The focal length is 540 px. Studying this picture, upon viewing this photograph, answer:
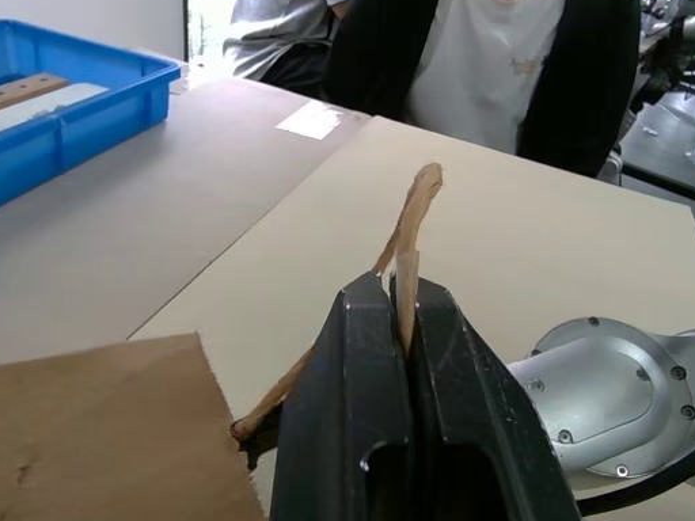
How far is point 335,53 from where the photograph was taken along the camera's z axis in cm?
95.4

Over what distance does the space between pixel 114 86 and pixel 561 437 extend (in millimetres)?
589

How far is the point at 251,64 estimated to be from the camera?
4.759ft

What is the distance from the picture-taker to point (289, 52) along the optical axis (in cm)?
141.3

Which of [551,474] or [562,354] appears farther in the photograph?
[562,354]

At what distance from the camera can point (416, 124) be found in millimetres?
957

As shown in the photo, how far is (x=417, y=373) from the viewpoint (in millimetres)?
68

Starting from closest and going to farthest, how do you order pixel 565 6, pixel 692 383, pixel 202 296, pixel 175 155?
1. pixel 692 383
2. pixel 202 296
3. pixel 175 155
4. pixel 565 6

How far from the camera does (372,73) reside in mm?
929

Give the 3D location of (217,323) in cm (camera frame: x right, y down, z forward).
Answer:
(-8.5, 4.1, 35.1)

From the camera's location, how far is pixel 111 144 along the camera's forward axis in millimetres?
523

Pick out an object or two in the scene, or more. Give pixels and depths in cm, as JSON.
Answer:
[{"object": "person", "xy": [506, 31], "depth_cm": 85.2}]

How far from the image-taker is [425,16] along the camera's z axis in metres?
0.871

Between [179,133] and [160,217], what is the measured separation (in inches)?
6.82

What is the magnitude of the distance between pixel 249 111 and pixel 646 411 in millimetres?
574

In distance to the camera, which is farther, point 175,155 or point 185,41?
point 185,41

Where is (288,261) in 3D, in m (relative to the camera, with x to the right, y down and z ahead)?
(-0.047, 0.000, 0.420)

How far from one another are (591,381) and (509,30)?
0.784 m
